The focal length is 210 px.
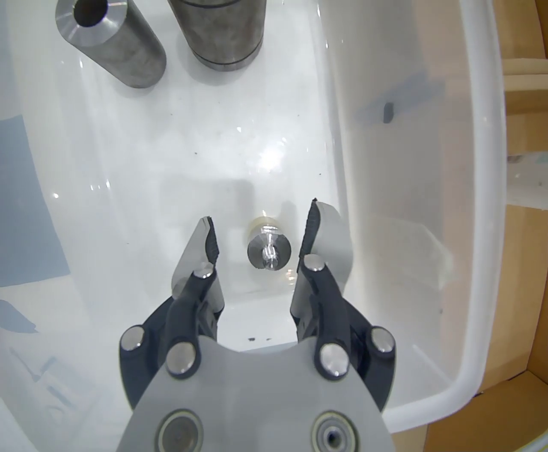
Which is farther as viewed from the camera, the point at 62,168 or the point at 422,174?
the point at 62,168

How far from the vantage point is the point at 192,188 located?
0.153 meters

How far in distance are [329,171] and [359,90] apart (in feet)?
0.188

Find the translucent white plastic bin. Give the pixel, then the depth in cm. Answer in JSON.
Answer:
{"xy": [475, 206], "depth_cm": 6.5}

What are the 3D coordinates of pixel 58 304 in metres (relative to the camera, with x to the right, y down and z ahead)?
(-0.180, 0.075, 0.165)

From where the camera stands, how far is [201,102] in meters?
0.142

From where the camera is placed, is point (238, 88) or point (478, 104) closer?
point (478, 104)

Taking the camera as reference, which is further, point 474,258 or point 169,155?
point 169,155

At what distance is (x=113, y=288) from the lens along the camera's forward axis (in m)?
0.164

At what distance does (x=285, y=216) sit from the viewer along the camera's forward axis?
0.529 ft

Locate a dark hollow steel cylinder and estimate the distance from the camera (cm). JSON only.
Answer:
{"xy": [112, 48], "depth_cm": 9.7}

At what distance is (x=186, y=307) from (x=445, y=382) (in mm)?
120

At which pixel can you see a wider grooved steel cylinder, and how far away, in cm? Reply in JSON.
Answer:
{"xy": [222, 30], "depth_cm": 9.8}

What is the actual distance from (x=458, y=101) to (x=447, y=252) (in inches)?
2.24

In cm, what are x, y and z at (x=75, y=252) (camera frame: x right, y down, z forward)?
(-15.2, 2.8, 15.7)

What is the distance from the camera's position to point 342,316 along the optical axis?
0.224 ft

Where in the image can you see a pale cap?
[269, 253]

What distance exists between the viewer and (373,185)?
0.123 meters

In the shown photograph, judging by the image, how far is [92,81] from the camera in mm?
134

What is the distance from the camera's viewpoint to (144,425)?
1.73 inches

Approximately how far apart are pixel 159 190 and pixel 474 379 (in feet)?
0.680
